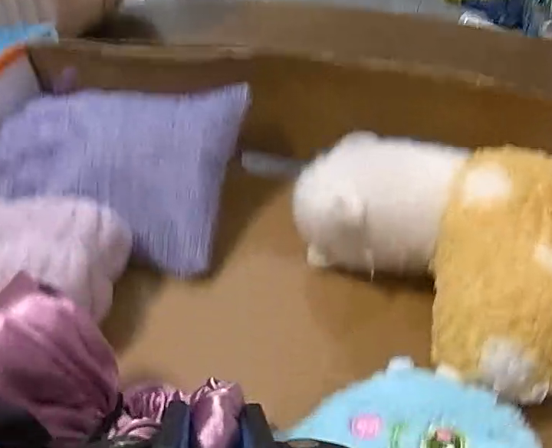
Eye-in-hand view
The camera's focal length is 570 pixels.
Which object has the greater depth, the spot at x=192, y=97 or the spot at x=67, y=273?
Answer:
the spot at x=192, y=97
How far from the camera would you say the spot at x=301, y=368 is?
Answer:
208 millimeters
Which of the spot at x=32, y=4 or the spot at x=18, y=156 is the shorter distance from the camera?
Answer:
the spot at x=18, y=156
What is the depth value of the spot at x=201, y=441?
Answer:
123 millimeters
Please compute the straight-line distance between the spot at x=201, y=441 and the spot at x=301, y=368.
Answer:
90 millimeters
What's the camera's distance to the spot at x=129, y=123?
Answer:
263 millimeters
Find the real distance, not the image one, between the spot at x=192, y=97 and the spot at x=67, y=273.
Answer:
115 millimeters
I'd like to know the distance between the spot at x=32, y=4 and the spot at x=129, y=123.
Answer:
219 millimeters
